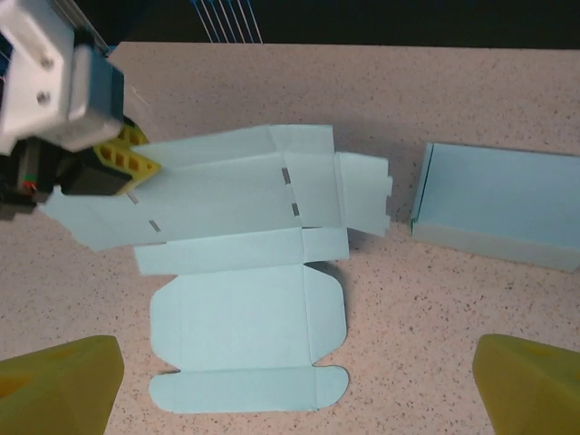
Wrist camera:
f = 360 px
| range to the closed light blue box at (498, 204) from gripper tips | 319 mm. |
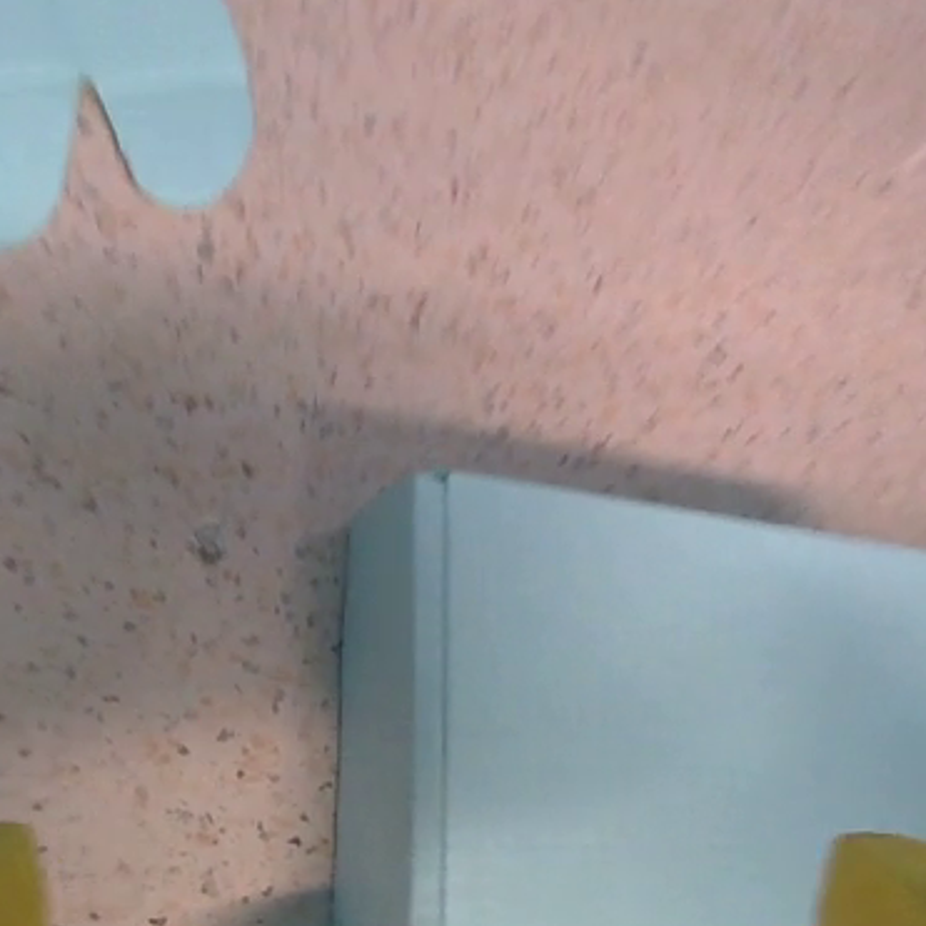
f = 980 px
| range to the box at (667, 750) from gripper tips | 117 mm. |
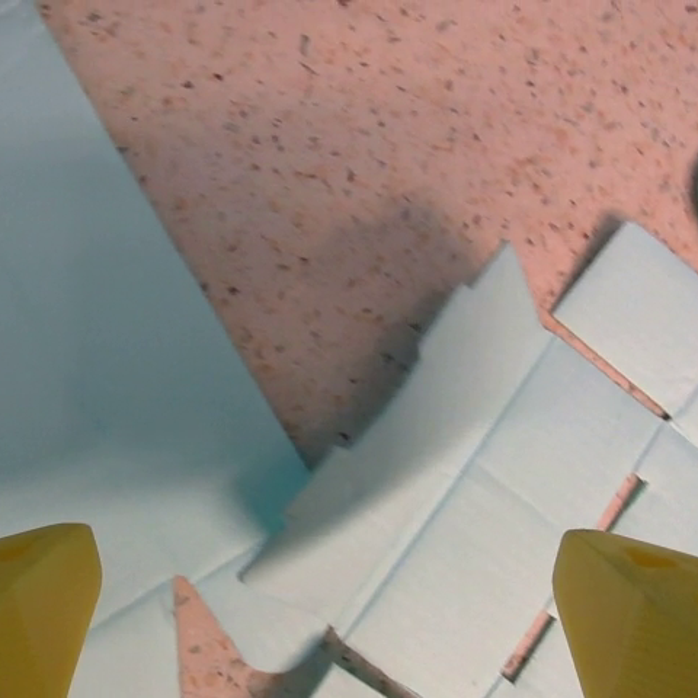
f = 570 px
| range to the paper box at (508, 495) from gripper tips | 78 mm. |
